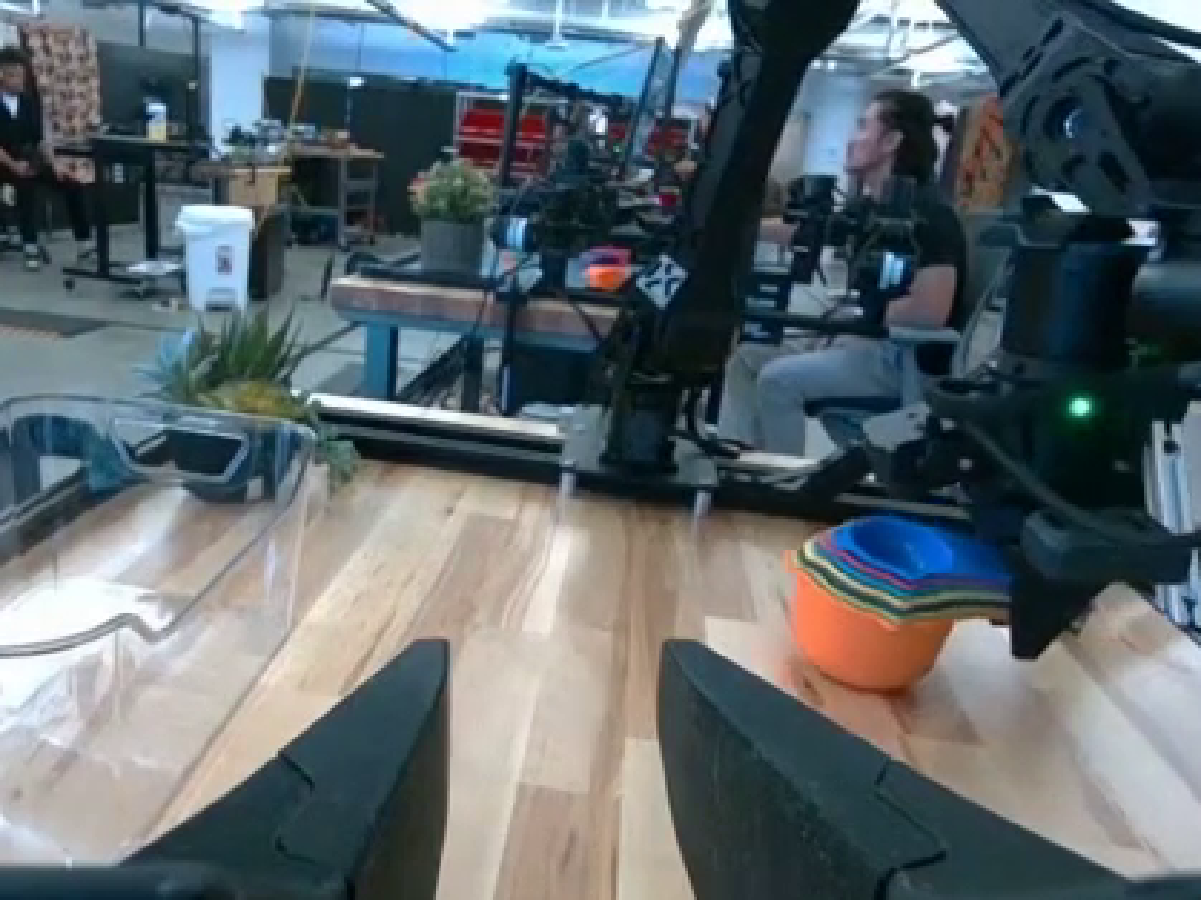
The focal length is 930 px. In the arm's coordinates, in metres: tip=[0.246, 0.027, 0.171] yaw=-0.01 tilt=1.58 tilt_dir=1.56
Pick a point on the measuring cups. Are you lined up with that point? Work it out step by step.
Measuring cups: at (892, 597)
Spot straight below the gripper: below the picture
Offset right in the picture ≈ 0.204 m
Offset up in the picture ≈ 0.330 m
Picture right, in the arm's axes = (cos(yaw), sin(yaw)) = (cos(-0.01), sin(-0.01)) = (1.000, -0.010)
Picture up, in the arm's axes = (-sin(yaw), cos(yaw)) = (0.010, 1.000)
Move = offset right · picture right + offset up · picture up = 0.204 · (1.000, -0.010) + 0.330 · (0.010, 1.000) = (0.207, 0.328) m
New position = tip + move = (0.246, 0.027) + (0.207, 0.328) = (0.453, 0.355) m
Distance to move = √(0.207² + 0.328²) = 0.388 m
Lined up (within 0.02 m)? 0.388 ≥ 0.02, so no
